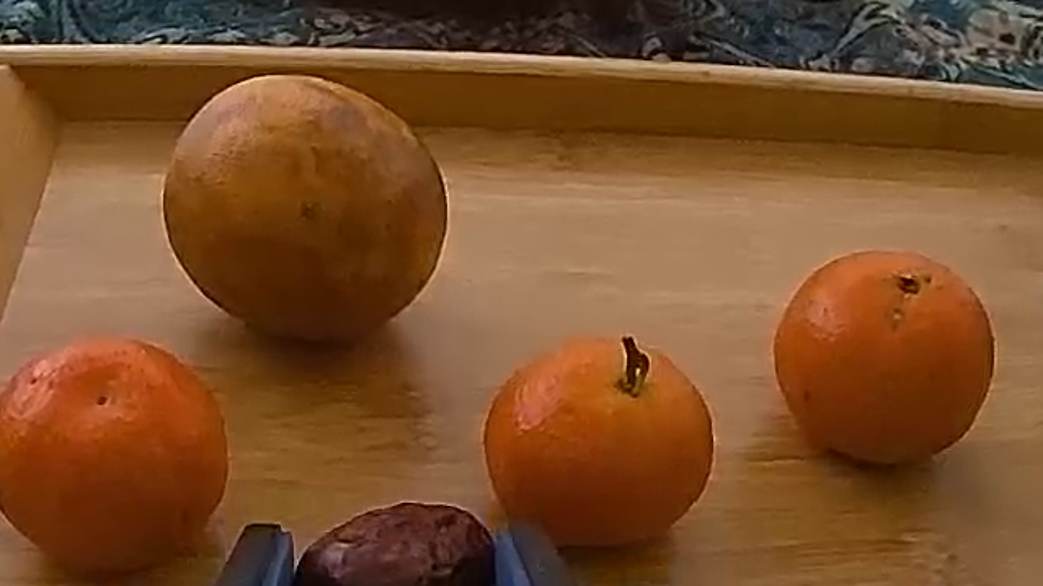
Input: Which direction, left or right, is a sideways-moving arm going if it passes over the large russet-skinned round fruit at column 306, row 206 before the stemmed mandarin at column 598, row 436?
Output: Right.
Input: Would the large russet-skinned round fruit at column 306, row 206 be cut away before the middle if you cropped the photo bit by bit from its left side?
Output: Yes.
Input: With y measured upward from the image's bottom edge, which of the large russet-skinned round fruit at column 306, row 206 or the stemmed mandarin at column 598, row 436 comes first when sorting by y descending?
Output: The large russet-skinned round fruit.
